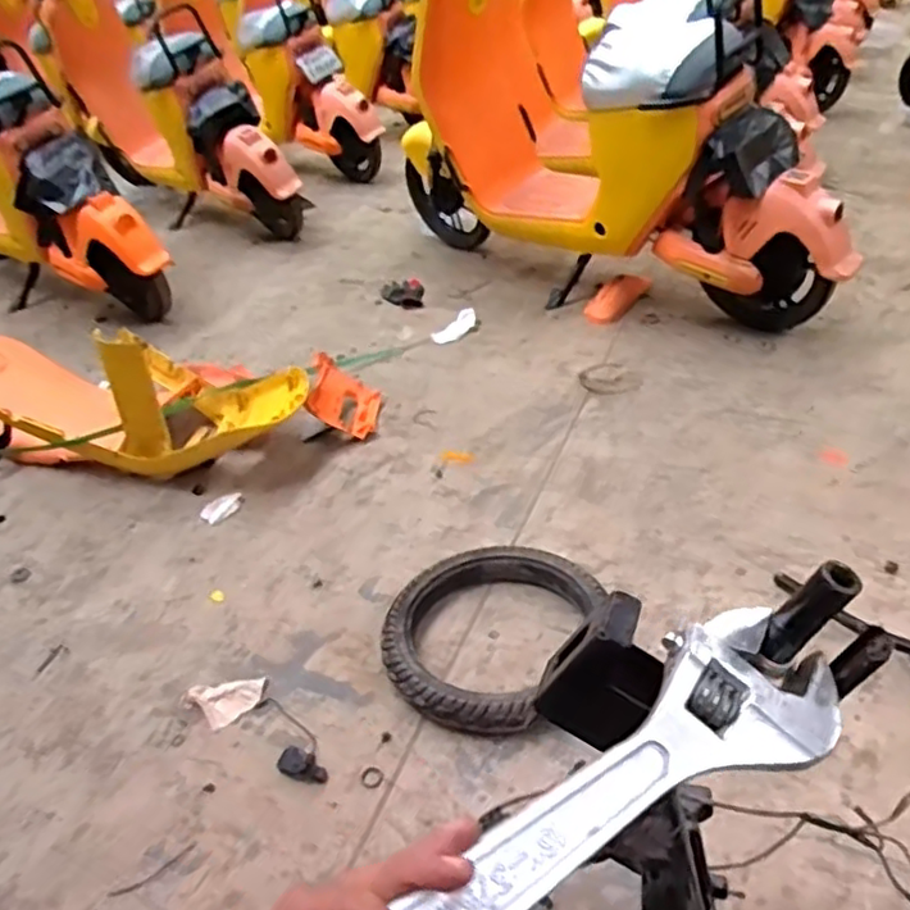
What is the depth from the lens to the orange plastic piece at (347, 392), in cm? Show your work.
Opposite edges: (315, 353), (368, 439)
True size across the view ≈ 24.2 cm
Apparent size = sqrt((368 - 315)^2 + (439 - 353)^2) = 101 px
Focal length ≈ 770 px
Distance from the camera = focal length * true size / apparent size = 770 * 24.2 / 101 = 184.5 cm
